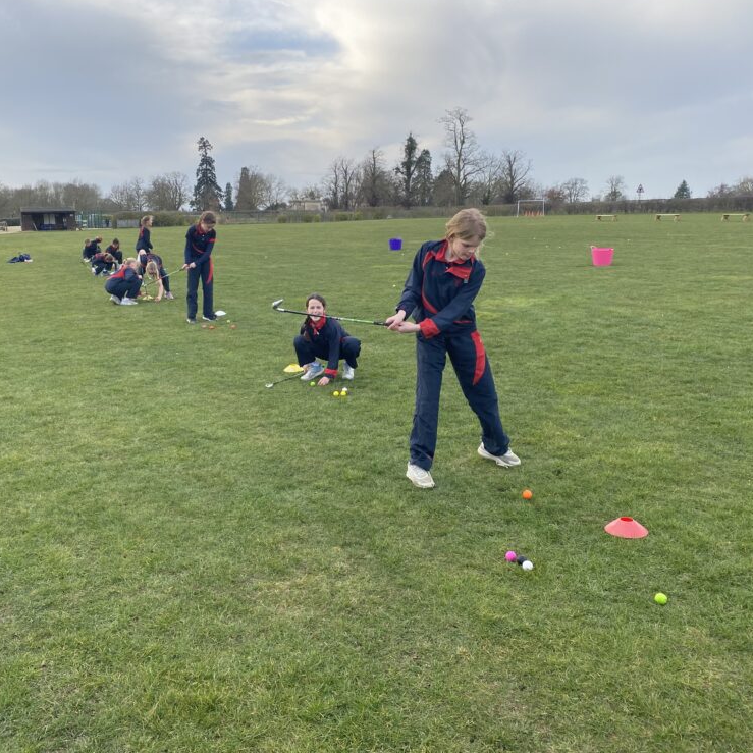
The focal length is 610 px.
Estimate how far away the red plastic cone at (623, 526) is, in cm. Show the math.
Endpoints: (603, 528), (646, 528)
Actual size ≈ 28.9 cm
Apparent size = 646 - 603 = 43 px
Depth = focal length × actual size / apparent size = 610 × 28.9 / 43 = 410.0 cm
